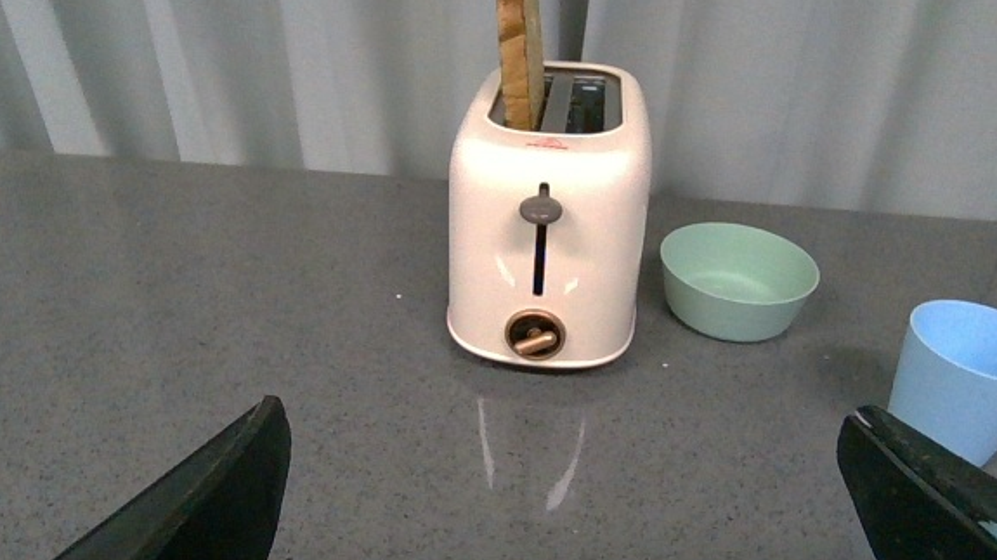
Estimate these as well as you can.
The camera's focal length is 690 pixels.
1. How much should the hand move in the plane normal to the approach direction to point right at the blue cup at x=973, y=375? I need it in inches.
Right by 9.9 in and down by 6.4 in.
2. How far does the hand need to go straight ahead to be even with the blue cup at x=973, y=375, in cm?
Approximately 21.9 cm.
